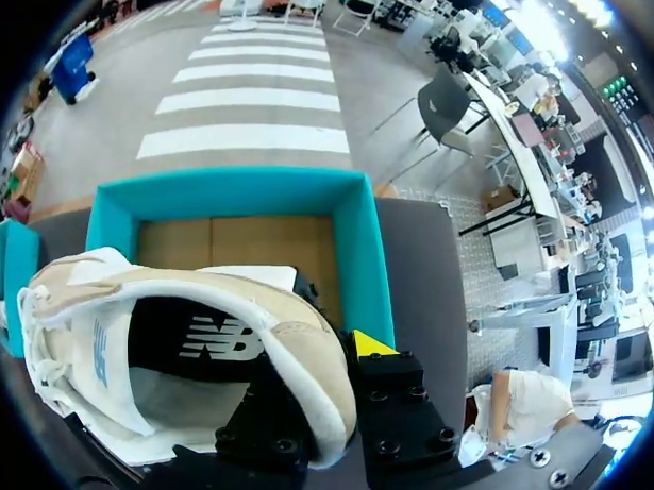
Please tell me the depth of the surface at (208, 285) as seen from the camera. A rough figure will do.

It's about 7 cm away.

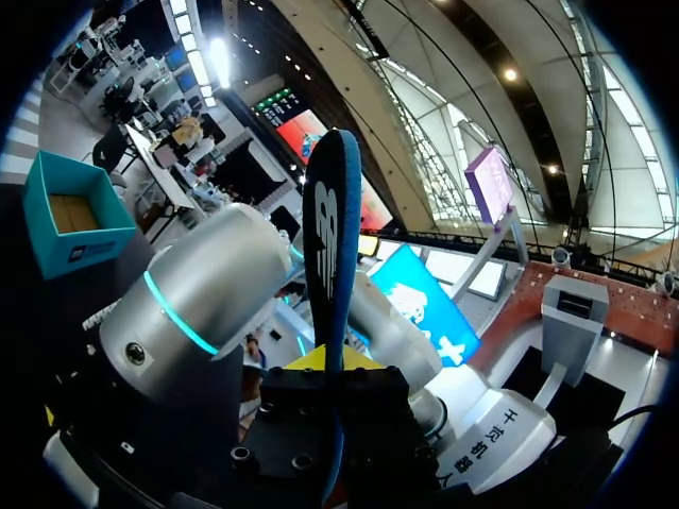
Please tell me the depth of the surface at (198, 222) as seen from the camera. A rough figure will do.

It's about 216 cm away.

